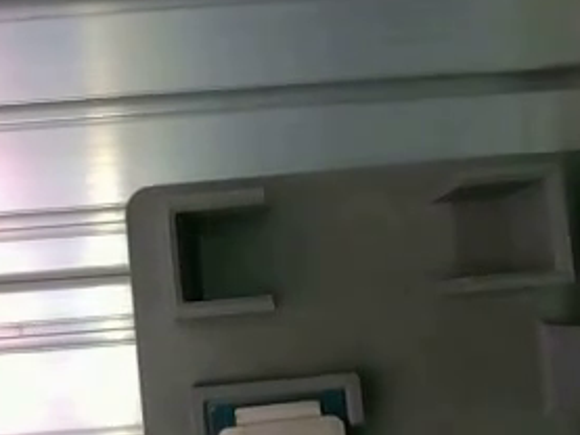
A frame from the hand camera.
Looking at this photo, what's the depth of the surface at (172,413)? (Unit: m) Answer: 0.283 m.
If I'm looking through this camera, how far away is the surface at (283,341)? (Unit: m) Answer: 0.288 m.
how far away is the surface at (187,63) from the camera in this shot
(Unit: m) Answer: 0.302 m.
Looking at this photo, what's the depth of the surface at (164,381)? (Unit: m) Answer: 0.284 m.
how far away is the surface at (86,162) from the camera in this shot
(Unit: m) Answer: 0.296 m.
Give me the range from the camera to the surface at (472,337). (Unit: m) Answer: 0.293 m.
